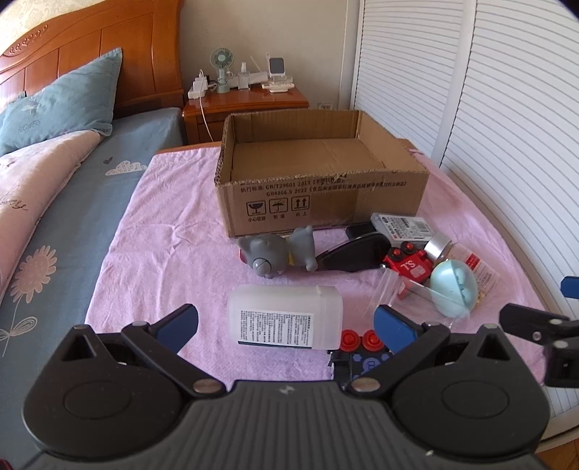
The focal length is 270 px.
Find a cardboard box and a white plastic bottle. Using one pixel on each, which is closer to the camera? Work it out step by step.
Cardboard box: pixel (306, 183), depth ≈ 27.3 cm
White plastic bottle: pixel (266, 315), depth ≈ 18.1 cm
Compare the depths: 18.1 < 27.3
Answer: white plastic bottle
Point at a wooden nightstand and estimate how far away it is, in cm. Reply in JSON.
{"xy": [218, 105], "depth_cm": 87.6}
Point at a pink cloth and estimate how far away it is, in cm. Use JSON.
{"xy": [172, 255], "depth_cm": 29.6}
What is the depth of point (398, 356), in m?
0.068
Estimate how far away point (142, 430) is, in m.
0.037
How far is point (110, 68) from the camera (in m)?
0.743
